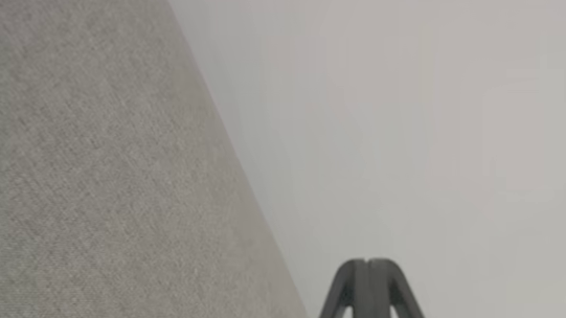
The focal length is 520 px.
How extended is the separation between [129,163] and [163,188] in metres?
0.031

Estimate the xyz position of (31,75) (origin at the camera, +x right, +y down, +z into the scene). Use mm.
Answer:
(-111, -36, 249)

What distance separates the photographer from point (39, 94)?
0.250 meters

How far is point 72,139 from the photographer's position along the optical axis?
0.262 metres

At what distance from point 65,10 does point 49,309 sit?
0.495 ft

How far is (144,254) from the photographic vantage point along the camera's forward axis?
285 millimetres

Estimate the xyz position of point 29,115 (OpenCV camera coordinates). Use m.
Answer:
(-0.109, -0.018, 0.242)

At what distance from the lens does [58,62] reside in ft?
0.881

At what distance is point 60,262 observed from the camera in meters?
0.232

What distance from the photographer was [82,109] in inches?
10.79

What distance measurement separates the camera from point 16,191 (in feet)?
0.729

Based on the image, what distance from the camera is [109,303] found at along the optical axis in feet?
0.822

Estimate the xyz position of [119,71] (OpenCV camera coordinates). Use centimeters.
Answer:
(-9.3, -4.9, 31.5)

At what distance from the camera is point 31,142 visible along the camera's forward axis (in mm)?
238
